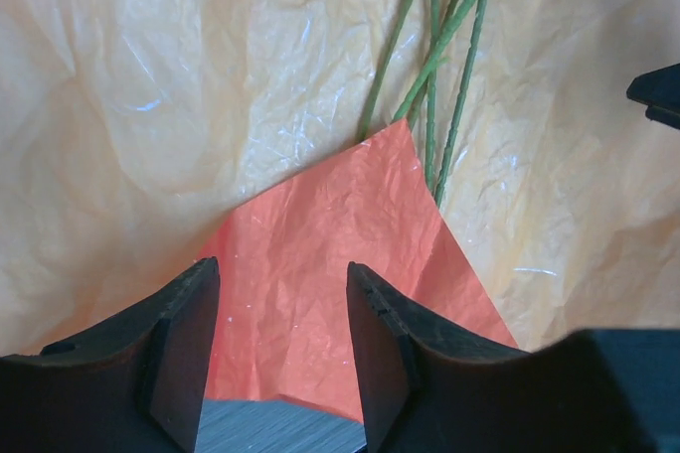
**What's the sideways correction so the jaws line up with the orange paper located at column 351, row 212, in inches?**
right 1.6 inches

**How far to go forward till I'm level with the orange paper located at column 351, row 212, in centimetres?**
roughly 7.9 centimetres

